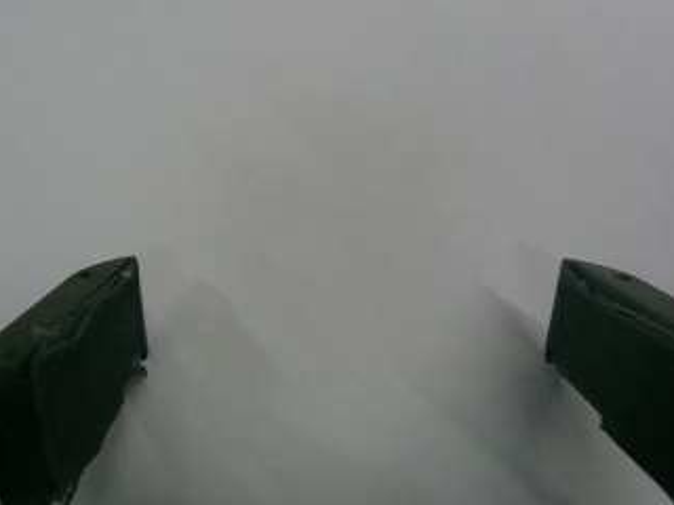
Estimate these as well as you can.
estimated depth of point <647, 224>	12.6 cm
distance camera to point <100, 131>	12.5 cm
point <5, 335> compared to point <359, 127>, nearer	point <5, 335>
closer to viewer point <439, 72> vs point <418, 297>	point <418, 297>
